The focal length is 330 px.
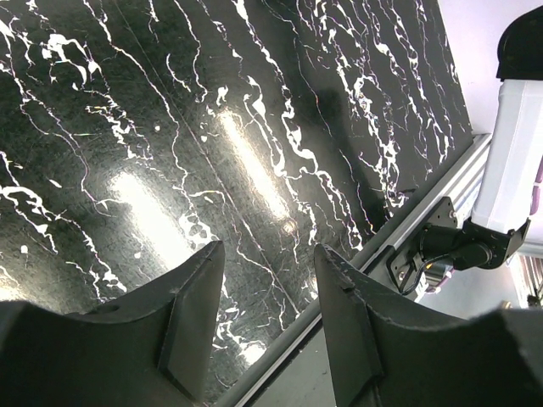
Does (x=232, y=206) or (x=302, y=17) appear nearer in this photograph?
(x=232, y=206)

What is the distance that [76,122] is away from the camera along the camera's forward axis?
285 millimetres

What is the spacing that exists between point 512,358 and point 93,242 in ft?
1.067

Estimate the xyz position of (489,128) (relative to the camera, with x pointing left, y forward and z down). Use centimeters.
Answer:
(-45.2, 68.4, -16.4)

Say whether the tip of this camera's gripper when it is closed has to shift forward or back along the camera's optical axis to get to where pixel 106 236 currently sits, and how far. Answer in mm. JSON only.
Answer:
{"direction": "forward", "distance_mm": 155}

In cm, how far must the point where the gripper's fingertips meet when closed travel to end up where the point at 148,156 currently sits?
21.9

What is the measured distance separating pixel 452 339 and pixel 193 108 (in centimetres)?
33.9

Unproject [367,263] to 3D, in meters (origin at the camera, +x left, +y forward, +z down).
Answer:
(-0.146, 0.509, 0.087)

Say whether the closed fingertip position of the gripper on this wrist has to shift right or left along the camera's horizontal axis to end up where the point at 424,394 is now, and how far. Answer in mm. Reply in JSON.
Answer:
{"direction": "right", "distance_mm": 25}

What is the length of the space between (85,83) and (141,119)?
54mm

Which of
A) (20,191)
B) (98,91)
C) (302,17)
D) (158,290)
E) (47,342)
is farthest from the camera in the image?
(302,17)

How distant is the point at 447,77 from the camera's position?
23.39 inches

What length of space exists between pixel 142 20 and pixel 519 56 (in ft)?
1.266

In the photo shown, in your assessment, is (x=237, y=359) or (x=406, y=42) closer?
(x=237, y=359)

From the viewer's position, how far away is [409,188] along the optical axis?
21.70 inches

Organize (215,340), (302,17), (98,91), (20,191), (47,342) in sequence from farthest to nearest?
(302,17) → (215,340) → (98,91) → (20,191) → (47,342)

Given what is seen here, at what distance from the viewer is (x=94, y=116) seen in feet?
0.961

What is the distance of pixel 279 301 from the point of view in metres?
0.417

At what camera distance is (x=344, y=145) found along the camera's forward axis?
0.462m

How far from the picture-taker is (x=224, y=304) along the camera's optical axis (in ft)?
1.230

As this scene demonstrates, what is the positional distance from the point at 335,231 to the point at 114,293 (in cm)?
28.6

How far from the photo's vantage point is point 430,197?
58.6 centimetres

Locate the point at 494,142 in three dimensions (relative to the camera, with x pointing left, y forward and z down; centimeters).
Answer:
(-27.4, 40.5, -7.9)

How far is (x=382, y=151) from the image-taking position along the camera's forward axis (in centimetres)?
50.8

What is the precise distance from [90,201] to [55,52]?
128mm

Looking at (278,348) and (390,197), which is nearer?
(278,348)

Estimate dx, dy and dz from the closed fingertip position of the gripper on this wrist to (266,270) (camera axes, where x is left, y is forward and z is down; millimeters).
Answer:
(5, 254, 59)
